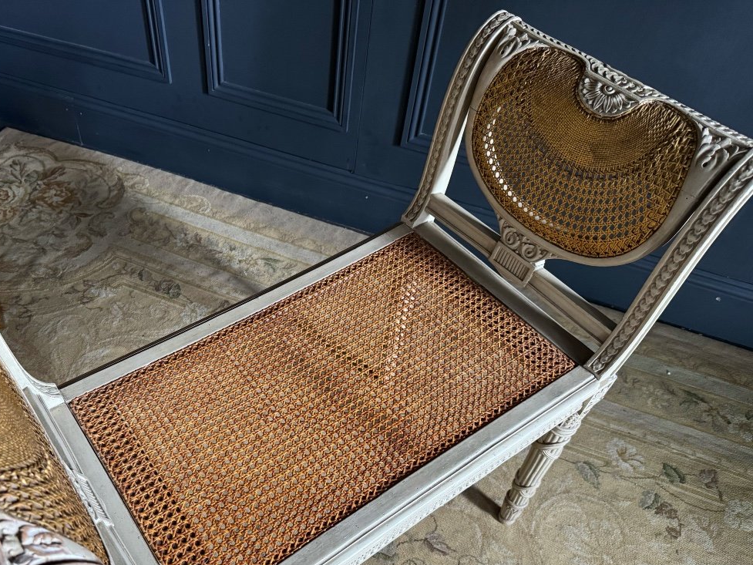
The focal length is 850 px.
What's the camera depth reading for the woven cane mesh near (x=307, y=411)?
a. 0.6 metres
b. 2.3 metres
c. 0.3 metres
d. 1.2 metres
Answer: d.
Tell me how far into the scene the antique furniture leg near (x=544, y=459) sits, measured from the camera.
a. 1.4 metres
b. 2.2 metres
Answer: a.
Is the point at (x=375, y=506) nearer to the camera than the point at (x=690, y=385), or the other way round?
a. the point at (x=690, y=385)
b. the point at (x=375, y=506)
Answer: b.
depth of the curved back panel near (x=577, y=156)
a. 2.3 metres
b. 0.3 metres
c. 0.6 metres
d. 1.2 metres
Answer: d.
